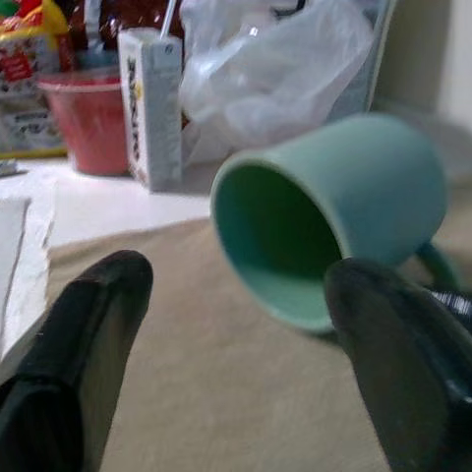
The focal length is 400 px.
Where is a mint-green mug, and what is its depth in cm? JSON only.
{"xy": [352, 189], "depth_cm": 15.5}
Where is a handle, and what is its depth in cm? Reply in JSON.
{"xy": [438, 263], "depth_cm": 19.0}
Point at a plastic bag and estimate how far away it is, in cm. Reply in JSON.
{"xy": [265, 78], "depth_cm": 26.2}
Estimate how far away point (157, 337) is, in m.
0.195
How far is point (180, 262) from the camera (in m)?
0.250
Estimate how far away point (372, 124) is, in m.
0.184
